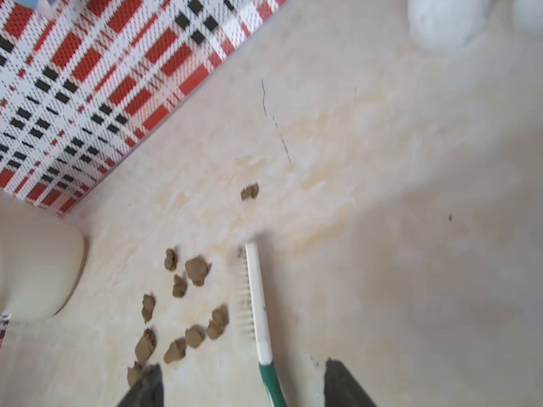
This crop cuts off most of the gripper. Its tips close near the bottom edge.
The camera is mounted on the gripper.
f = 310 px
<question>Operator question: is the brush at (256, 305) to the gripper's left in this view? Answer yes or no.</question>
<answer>no</answer>
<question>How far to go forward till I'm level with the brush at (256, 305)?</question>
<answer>about 130 mm</answer>
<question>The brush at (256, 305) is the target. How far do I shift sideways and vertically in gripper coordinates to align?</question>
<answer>right 12 mm, down 86 mm</answer>
